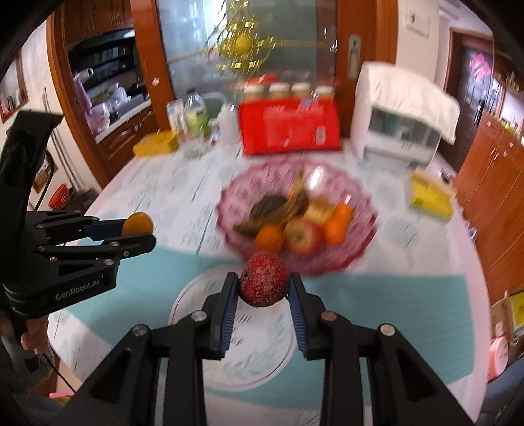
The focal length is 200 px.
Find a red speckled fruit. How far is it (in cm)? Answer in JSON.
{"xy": [264, 283], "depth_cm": 10.4}
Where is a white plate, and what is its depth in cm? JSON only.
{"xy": [262, 354], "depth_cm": 24.6}
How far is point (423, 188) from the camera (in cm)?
36.5
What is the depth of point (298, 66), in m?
0.499
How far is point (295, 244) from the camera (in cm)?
29.4
